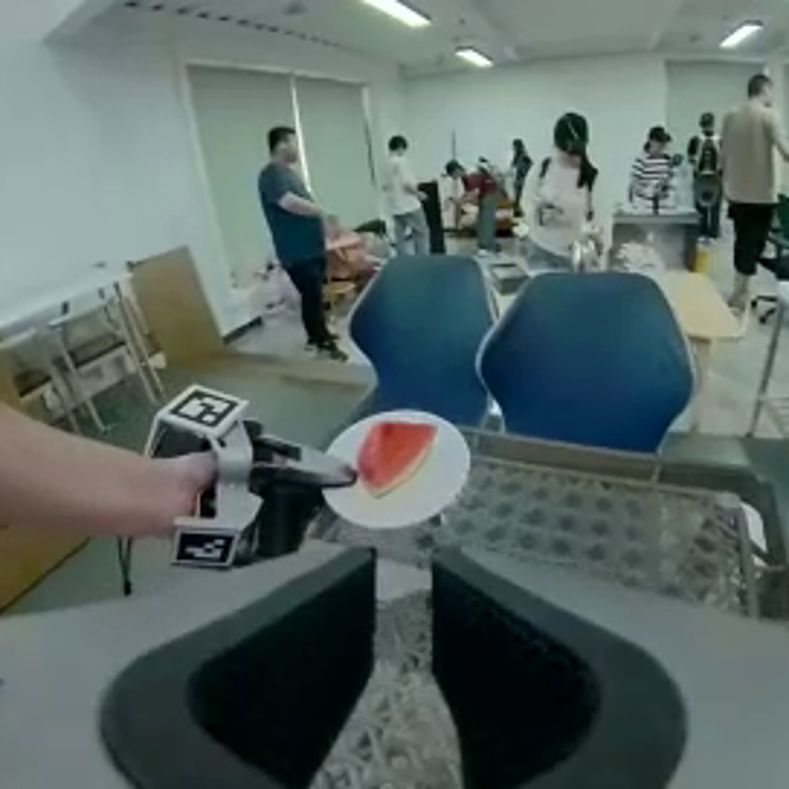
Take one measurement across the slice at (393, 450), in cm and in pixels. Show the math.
Physical size ≈ 8.1 cm
Endpoints: (364, 481), (421, 423)
Size in the image = sqrt((421 - 364)^2 + (481 - 423)^2) = 81 px
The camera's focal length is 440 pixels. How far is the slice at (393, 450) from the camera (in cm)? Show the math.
Distance from the camera = focal length * physical size / size in the image = 440 * 8.1 / 81 = 44.0 cm
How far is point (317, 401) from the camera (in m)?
2.35
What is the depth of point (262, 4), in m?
3.00
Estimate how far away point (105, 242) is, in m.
2.66
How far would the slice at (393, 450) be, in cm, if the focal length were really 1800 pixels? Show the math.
Distance from the camera = focal length * physical size / size in the image = 1800 * 8.1 / 81 = 180.0 cm
